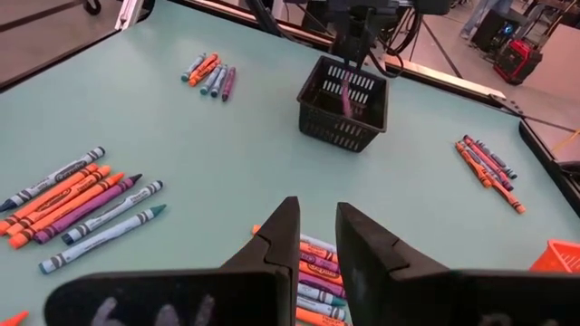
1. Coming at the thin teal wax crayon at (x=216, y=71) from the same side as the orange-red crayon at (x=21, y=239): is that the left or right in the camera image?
left
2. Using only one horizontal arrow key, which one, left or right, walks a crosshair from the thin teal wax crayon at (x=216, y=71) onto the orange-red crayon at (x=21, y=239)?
left
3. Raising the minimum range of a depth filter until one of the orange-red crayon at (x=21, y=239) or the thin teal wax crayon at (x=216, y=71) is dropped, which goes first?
the orange-red crayon
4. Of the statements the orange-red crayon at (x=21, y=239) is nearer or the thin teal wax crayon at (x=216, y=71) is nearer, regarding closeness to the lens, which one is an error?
the thin teal wax crayon is nearer
